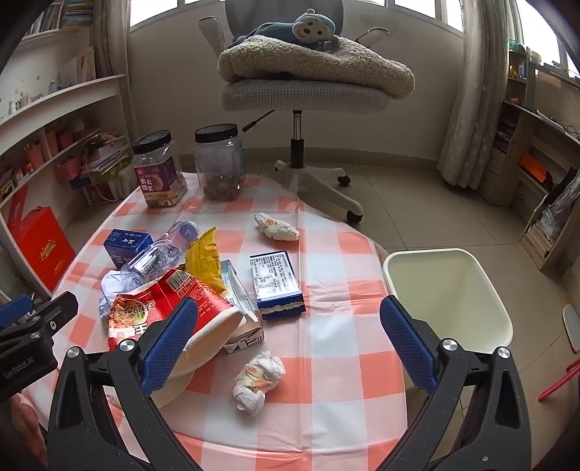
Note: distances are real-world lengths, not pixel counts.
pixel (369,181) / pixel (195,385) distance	119 cm
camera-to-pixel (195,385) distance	20 cm
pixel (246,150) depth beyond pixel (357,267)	95 cm
